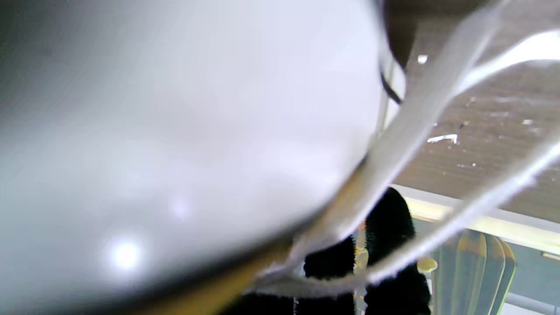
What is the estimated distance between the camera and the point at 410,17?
0.097 meters

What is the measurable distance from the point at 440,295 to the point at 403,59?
450 millimetres

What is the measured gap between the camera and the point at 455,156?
232 mm

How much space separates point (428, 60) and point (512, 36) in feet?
0.100

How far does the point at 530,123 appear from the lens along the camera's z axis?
0.142 m

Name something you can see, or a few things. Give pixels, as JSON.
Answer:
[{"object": "white toe cap", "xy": [175, 131]}]

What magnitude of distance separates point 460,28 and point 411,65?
2.8 centimetres

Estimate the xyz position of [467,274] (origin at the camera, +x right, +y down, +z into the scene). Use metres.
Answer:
(0.331, 0.177, 0.398)

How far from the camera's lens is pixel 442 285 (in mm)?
405

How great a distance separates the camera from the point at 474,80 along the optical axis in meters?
0.121

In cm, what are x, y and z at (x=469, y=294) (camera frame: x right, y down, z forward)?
(33.1, 20.8, 39.2)

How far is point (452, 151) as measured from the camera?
0.224 m

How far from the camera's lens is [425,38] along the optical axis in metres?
0.104

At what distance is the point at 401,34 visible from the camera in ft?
0.347
